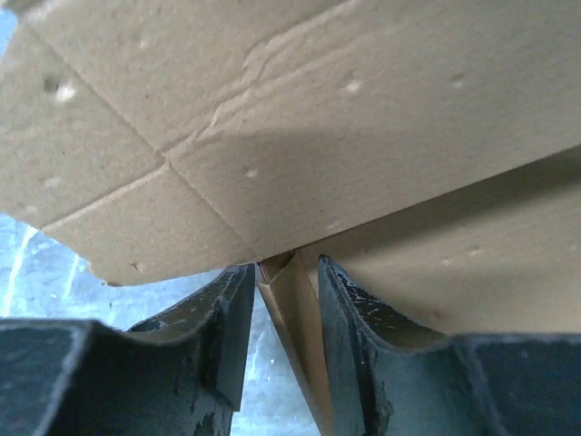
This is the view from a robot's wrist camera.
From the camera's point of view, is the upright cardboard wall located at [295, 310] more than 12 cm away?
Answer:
Yes
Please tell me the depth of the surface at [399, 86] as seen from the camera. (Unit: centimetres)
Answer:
7.4 cm or so.
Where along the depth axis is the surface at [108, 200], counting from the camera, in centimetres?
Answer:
9.4 cm from the camera.
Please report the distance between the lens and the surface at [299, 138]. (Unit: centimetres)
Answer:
Maybe 8.3 cm.
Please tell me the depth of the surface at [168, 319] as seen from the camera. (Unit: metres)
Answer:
It's roughly 0.083 m from the lens.
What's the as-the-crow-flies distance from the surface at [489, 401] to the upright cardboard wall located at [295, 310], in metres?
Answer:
Roughly 0.120 m.
